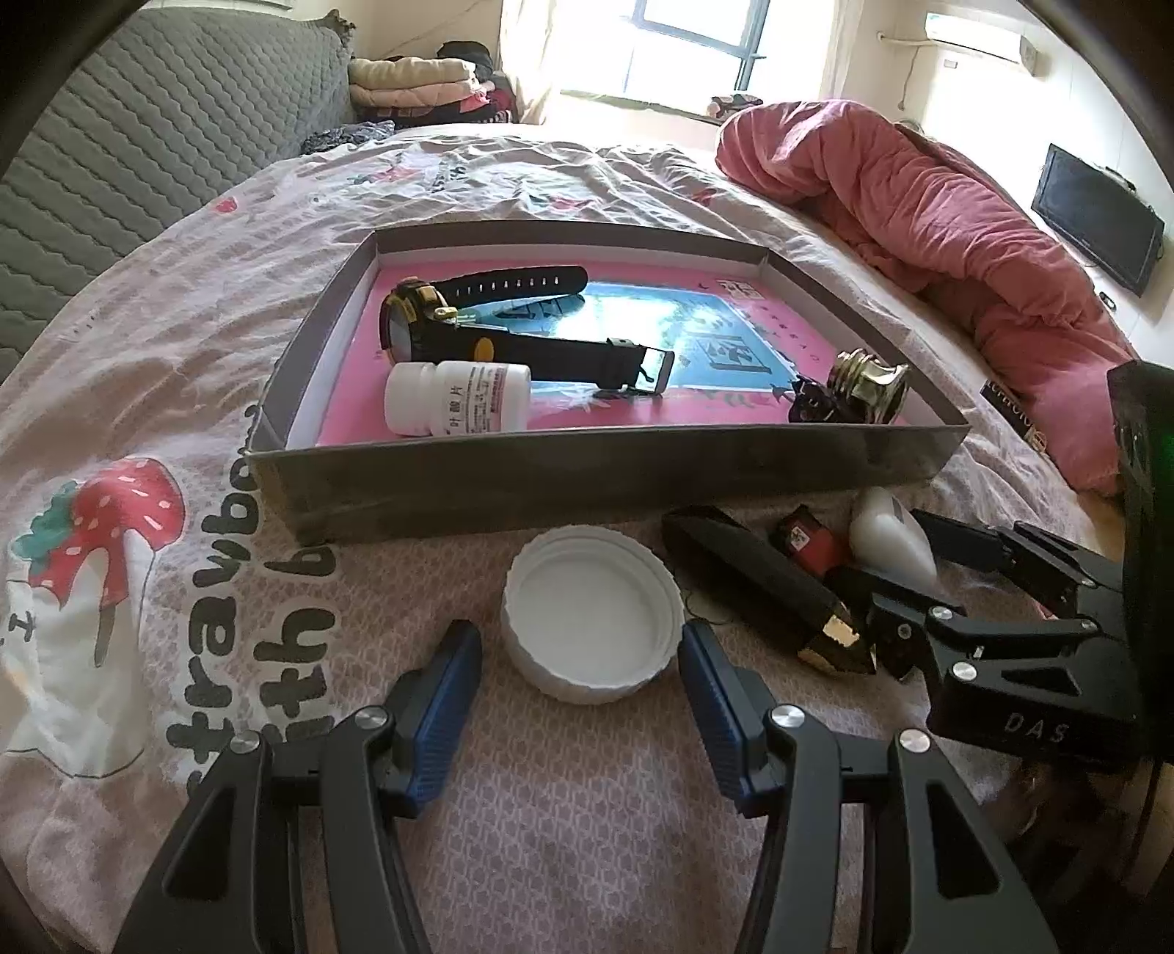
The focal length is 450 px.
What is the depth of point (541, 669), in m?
0.101
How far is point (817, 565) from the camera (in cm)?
14.8
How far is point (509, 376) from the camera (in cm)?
13.5
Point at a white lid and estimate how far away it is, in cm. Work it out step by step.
Pixel: (593, 614)
Opposite edges: (502, 614), (683, 614)
Apparent size = 683 - 502 = 181 px
Real size ≈ 4.7 cm
Depth = focal length * real size / apparent size = 450 * 4.7 / 181 = 11.7 cm
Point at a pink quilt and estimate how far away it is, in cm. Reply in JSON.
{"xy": [910, 203], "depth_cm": 44.1}
